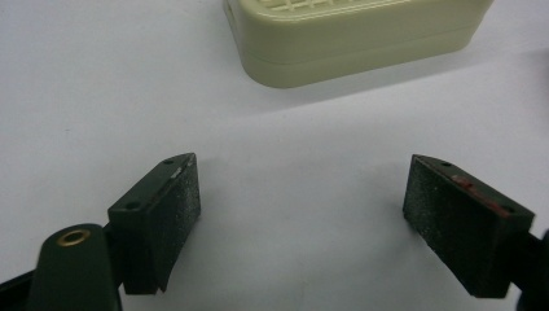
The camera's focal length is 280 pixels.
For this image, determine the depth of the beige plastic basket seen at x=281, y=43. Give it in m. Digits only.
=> 0.110
